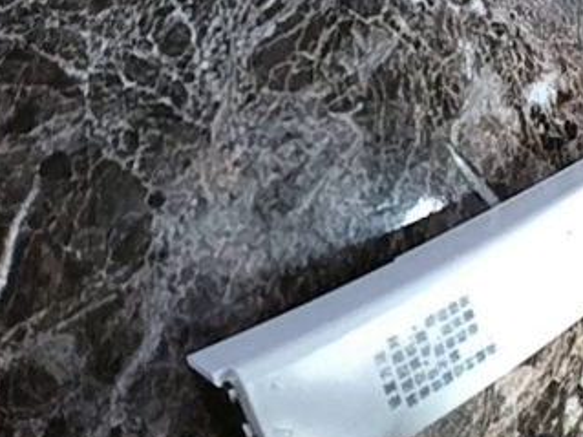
Determine the additional camera distance of the surface at (351,92) over the surface at (291,432). Measure in cm. 3.7 centimeters.
Is the surface at (132,170) nearer than 30 centimeters to the camera or not? Yes or no? Yes.
Depth comparison between the surface at (572,83) and the surface at (402,41): which is farther? The surface at (572,83).
How far does the camera sit from the surface at (222,13) in cm? 12.8 centimeters.
Judging from the image, how far is the surface at (291,432) from the surface at (402,41) in cm? 9.4 centimeters.
Report the depth value at the surface at (538,309). Measure in cm. 12.7 centimeters.
Kindly provide the distance between the surface at (572,83) and the surface at (132,170). Measure in cm. 12.9 centimeters.
how far is it the surface at (538,309) to the surface at (222,13)
Measure in cm. 9.3 centimeters.
